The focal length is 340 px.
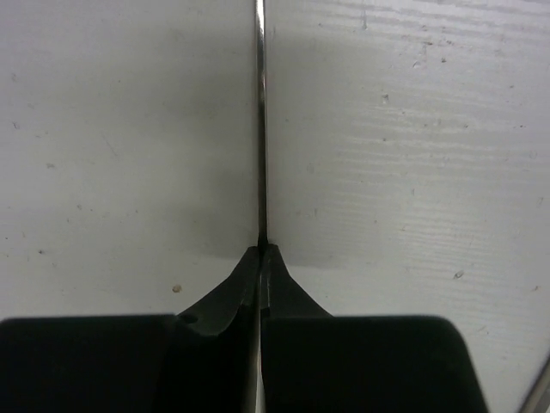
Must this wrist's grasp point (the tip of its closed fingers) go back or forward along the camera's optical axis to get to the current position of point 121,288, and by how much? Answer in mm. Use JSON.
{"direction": "forward", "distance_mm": 22}

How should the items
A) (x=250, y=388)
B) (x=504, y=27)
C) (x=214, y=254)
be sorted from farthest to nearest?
(x=214, y=254) > (x=504, y=27) > (x=250, y=388)

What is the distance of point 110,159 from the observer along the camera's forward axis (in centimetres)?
14.2

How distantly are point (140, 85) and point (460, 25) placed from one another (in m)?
0.113

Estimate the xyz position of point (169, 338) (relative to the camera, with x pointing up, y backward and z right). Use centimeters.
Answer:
(-1.3, -3.3, -1.0)

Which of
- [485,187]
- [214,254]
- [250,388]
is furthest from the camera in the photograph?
[214,254]

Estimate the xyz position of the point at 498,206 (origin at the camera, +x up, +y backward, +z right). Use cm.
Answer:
(0.1, -13.1, 8.7)

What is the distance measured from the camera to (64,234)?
0.161m

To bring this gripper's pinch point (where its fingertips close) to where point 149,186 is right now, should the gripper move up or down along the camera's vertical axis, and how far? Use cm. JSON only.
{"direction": "up", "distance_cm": 2.9}

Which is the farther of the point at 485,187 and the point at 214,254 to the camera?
the point at 214,254

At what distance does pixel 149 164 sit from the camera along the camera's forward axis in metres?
0.141

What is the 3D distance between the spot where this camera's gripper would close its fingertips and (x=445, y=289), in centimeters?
8.2

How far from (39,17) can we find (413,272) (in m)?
0.177

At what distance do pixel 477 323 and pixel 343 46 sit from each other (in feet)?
0.440

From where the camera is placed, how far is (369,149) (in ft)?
0.419

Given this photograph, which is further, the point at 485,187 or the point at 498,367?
the point at 498,367

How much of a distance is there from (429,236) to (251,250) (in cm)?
7.3

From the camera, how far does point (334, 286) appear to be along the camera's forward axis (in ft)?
0.509

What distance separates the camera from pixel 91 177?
14.6 centimetres

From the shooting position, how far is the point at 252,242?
0.151m

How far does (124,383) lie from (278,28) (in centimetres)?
11.5

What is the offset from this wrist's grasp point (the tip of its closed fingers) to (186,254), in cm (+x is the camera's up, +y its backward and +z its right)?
(-0.2, -0.8, -3.7)

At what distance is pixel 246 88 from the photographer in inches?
4.87

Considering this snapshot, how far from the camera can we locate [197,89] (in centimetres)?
12.6

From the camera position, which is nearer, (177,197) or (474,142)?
(474,142)

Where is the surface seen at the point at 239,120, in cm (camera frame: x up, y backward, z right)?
(3.4, -12.9, -1.4)
